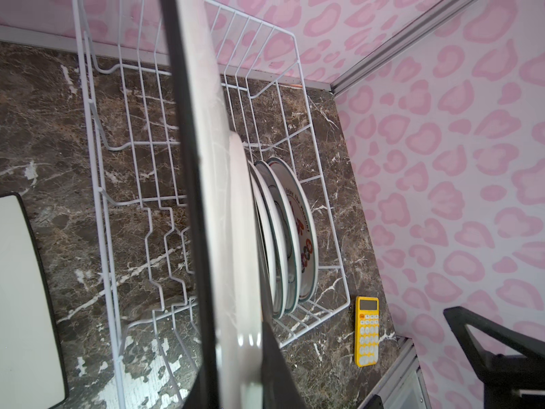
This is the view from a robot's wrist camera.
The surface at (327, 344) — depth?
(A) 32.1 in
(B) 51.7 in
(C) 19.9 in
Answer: (C)
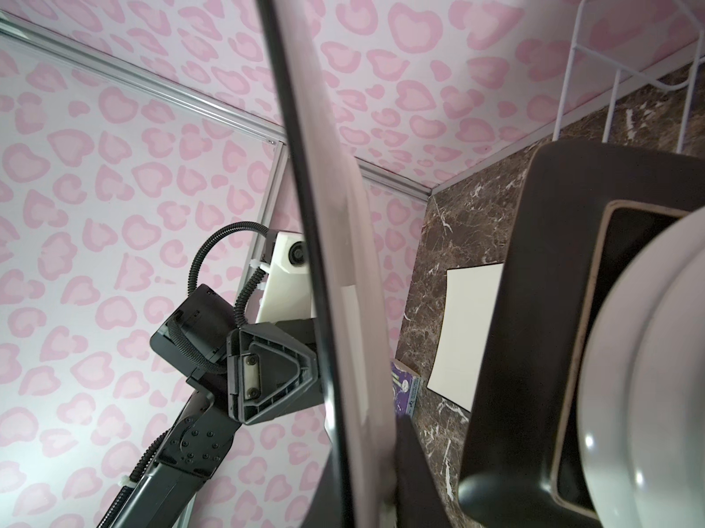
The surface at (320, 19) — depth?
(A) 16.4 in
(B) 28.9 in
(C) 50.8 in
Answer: (A)
